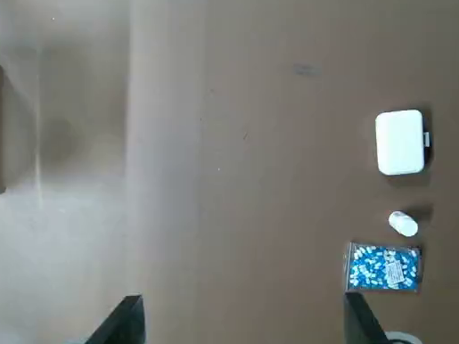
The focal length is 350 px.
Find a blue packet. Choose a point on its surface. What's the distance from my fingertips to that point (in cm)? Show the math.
Where the fingertips would meet: pixel (246, 297), depth ≈ 15.6 cm
Blue packet: pixel (374, 267), depth ≈ 64.4 cm
Forward = object depth - fingertip depth = 64.4 - 15.6 = 48.8 cm
Right of the fingertips ≈ 21.2 cm
Down from the fingertips ≈ 11.7 cm
Distance = √(forward² + right² + down²) = √(48.8² + 21.2² + 11.7²) = 54.5 cm
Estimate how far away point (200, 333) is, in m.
0.67
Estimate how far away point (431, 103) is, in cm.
61.2
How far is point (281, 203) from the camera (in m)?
0.64
